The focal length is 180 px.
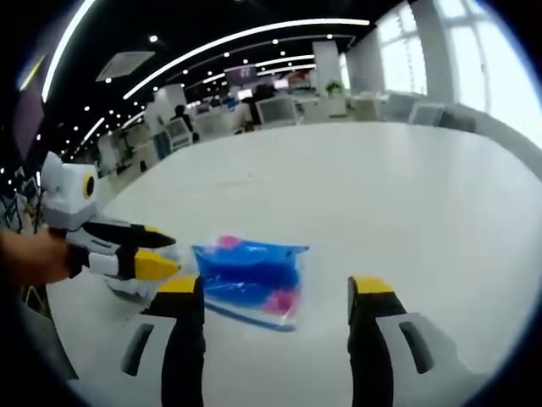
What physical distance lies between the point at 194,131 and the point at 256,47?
3566 mm

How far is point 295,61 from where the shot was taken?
4.32 meters

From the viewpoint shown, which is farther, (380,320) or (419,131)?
(419,131)

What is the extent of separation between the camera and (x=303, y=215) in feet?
0.91

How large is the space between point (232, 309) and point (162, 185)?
547 millimetres

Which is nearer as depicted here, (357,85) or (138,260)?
(138,260)

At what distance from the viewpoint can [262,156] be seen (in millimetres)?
550

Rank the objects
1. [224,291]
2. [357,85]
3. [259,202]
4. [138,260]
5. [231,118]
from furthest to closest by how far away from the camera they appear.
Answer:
[357,85]
[231,118]
[259,202]
[224,291]
[138,260]

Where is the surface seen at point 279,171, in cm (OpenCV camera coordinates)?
(1.0, -6.9, 43.0)

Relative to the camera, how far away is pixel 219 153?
69.2cm

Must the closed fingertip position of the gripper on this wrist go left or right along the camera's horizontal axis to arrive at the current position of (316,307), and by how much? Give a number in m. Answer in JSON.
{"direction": "right", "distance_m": 0.030}

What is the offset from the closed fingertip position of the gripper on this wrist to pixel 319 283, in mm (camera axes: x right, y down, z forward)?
(37, 34, 48)

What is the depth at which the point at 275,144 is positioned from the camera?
0.64m

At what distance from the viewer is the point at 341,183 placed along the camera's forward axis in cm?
33.6

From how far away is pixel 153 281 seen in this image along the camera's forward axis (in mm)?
203

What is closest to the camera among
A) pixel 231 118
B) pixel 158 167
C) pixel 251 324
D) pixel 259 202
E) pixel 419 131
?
pixel 251 324

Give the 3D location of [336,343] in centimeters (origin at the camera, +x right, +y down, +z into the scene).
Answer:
(5.5, 12.8, 11.5)

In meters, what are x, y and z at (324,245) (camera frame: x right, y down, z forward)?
(0.064, 0.058, 0.220)

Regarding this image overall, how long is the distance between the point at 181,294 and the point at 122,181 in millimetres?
5468

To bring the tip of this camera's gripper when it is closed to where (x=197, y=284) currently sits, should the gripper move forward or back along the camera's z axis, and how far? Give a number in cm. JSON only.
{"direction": "back", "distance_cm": 3.5}

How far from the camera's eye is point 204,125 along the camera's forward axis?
2482mm

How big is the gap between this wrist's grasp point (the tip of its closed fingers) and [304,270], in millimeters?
75

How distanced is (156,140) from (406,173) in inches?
152.72

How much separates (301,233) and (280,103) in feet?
6.57

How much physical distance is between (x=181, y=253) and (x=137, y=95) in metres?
6.20

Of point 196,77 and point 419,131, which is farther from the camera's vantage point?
point 196,77

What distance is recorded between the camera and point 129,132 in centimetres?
379.1
